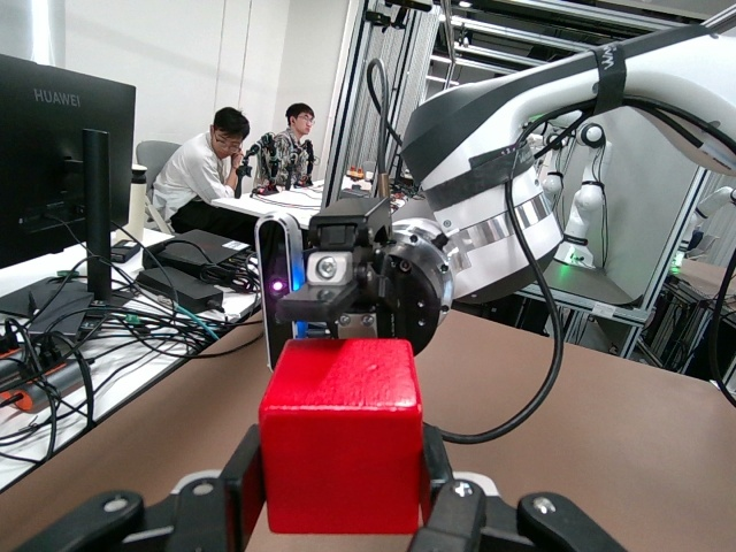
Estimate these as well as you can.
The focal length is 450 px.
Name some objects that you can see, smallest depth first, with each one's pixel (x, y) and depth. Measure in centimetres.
- black computer monitor: [45, 112], 76.4 cm
- black box: [193, 294], 99.4 cm

